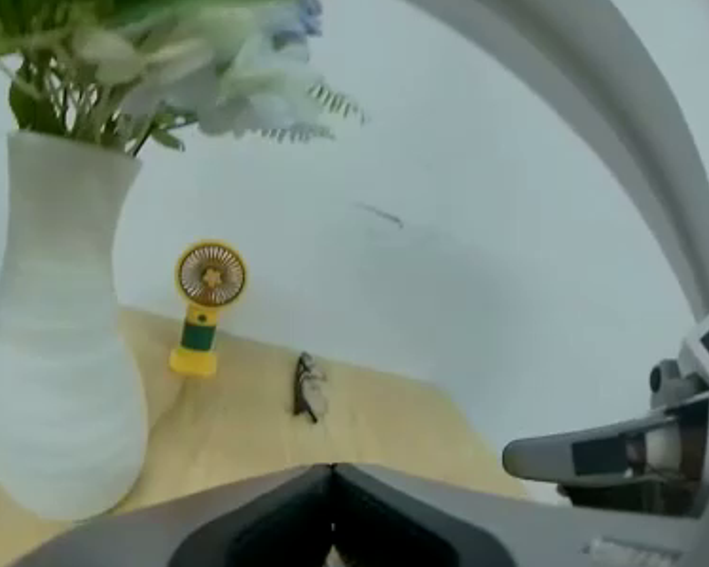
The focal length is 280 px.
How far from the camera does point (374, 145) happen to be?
1.270 feet

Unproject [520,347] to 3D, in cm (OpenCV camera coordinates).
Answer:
(35.0, 12.8, 55.7)

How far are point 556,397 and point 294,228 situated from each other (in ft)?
2.463

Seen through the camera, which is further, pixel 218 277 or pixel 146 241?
pixel 146 241

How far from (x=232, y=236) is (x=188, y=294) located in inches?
4.91

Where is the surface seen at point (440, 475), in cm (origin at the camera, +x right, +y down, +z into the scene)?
(10.0, 20.7, 27.1)

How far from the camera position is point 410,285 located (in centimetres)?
45.5

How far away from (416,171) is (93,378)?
1.424 ft

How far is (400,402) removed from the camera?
0.398 metres

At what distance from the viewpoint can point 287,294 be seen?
1.329ft

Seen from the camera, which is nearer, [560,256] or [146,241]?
[146,241]

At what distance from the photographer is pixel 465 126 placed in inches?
16.34

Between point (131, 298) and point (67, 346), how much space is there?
1.083ft

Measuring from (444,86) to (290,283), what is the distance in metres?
0.376

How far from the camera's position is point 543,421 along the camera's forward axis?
2.089 ft

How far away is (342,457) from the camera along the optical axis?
0.246 meters

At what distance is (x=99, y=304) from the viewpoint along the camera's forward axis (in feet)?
0.321

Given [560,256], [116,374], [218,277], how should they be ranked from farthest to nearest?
[560,256]
[218,277]
[116,374]

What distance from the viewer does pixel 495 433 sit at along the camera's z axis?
0.598 m

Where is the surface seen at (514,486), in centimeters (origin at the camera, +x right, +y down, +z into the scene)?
(21.1, 24.9, 29.1)

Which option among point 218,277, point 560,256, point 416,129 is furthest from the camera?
point 560,256

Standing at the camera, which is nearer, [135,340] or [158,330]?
[135,340]

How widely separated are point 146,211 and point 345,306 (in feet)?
1.032
